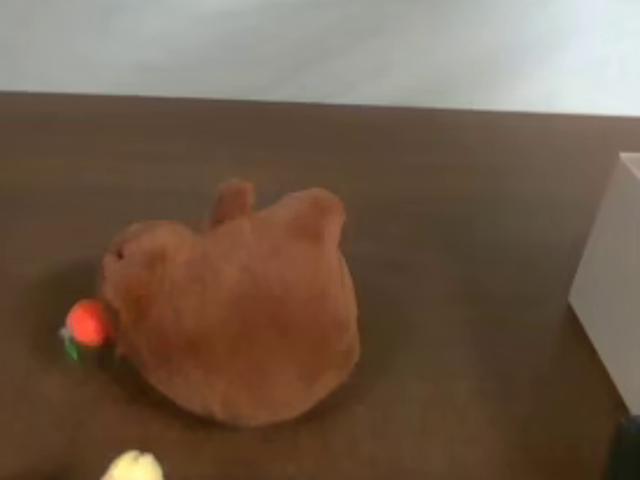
| the brown plush toy at (228, 295) grasp width | 100 millimetres. |
| camera range to the brown plush toy at (228, 295) | 298 millimetres. |
